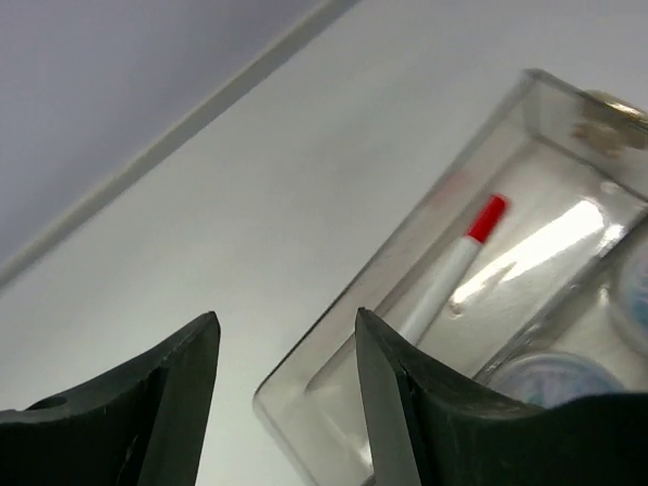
What is the forward (approach-axis) distance from the jaw tips to the red-capped white pen?
[A] 8.4 centimeters [B] 4.4 centimeters [C] 2.3 centimeters
A
I need to line up with the red-capped white pen. How far sideways?
[A] 9.8 centimeters right [B] 9.8 centimeters left
A
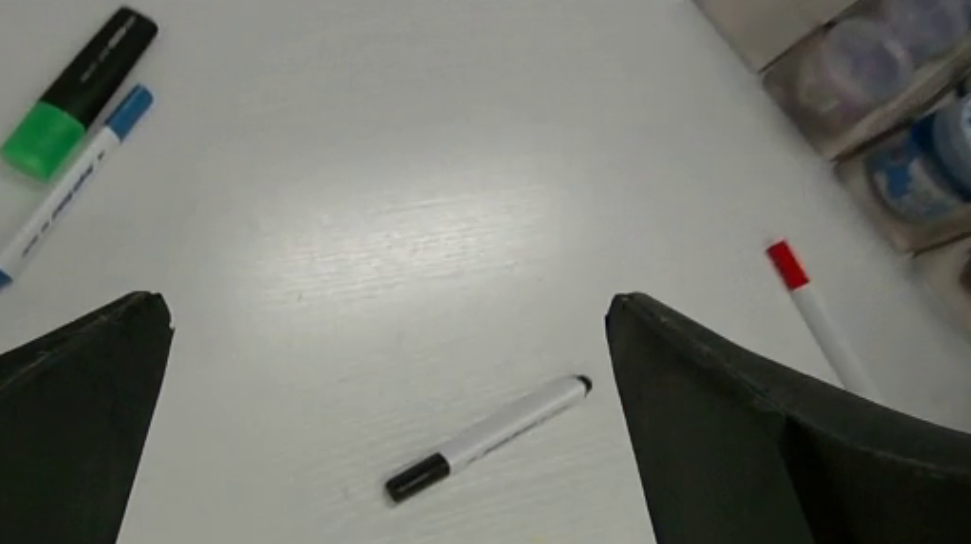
What is the forward (approach-axis) distance from the jaw tips to the blue cap located at (136, 101)?
[A] 35.6 centimeters [B] 20.7 centimeters [C] 12.1 centimeters [D] 7.0 centimeters
B
I need to line up with the blue cap located at (136, 101). How far sideways?
[A] 13.6 centimeters left [B] 13.6 centimeters right
A
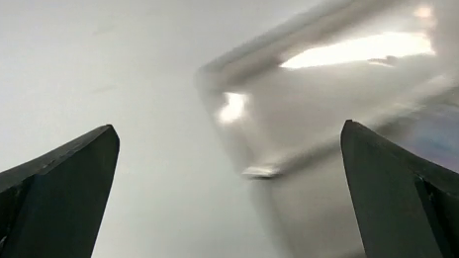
What is the forward (approach-axis) distance from the jaw tips to the tray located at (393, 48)?
[A] 28.1 centimeters [B] 18.4 centimeters [C] 12.0 centimeters
C
I need to line up with the tray. How far sideways?
[A] 11.6 centimeters left [B] 11.6 centimeters right
B
